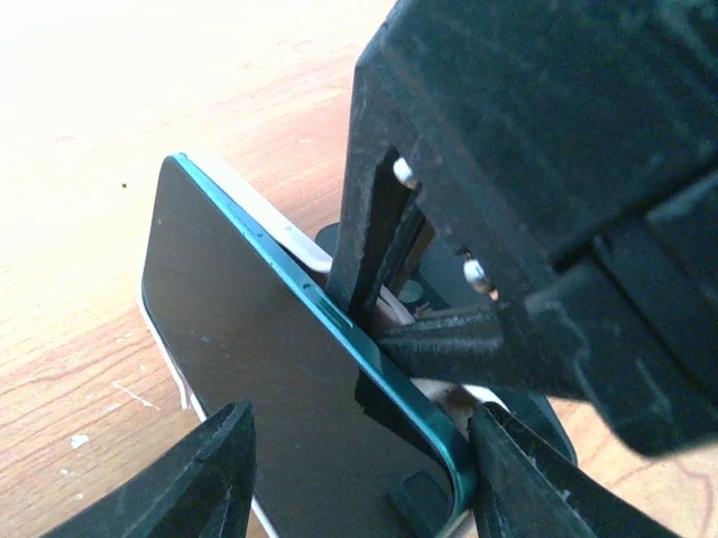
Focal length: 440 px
Query: What distance separates point <662, 513> from the camera? Roughly is fine. Write numbers in words.
Result: sixteen centimetres
Query: Looking at this photo, what's the depth of point <286, 393>? Roughly is fine. Write numbers in words.
Result: twelve centimetres
Query: For this image, determine the depth of point <585, 430>. Roughly is fine. Write numbers in words.
Result: seventeen centimetres
